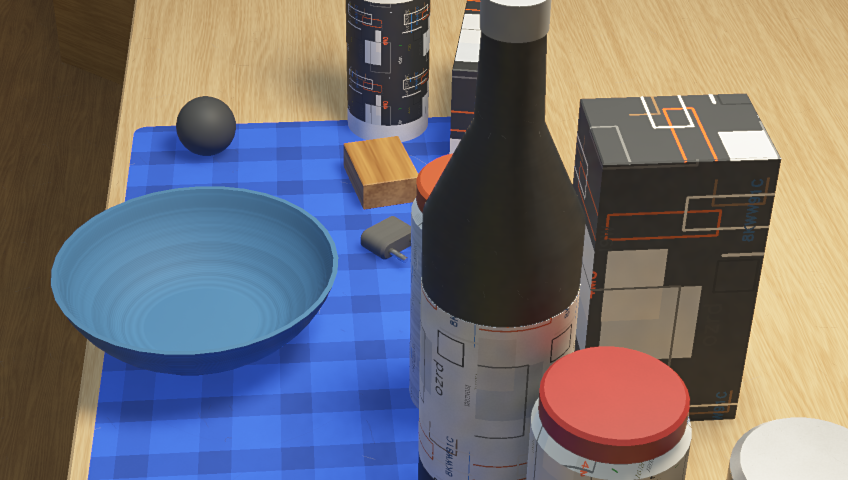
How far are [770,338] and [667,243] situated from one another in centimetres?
17.4

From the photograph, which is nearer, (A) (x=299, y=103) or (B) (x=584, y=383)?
(B) (x=584, y=383)

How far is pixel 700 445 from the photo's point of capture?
846mm

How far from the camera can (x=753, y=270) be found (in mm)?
802

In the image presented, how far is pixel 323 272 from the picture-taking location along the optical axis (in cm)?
91.5

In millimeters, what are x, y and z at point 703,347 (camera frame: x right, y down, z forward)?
(154, 59, 830)

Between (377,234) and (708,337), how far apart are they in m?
0.252

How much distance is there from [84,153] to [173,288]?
1.466 meters

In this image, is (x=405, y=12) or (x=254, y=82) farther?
(x=254, y=82)

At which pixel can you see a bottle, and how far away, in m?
(497,262), 0.669 m

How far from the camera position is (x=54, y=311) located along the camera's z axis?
79.90 inches

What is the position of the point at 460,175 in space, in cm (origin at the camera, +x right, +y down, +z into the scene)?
(1.6, -2.9, 67.2)

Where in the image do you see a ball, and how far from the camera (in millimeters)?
[206, 126], 1059 millimeters

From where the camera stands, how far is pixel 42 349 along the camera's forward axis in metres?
1.964

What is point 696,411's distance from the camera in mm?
857

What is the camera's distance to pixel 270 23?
1.260m

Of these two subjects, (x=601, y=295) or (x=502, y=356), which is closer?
(x=502, y=356)

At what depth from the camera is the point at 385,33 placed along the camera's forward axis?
1054 millimetres

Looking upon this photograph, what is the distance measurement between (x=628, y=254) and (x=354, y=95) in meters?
0.364
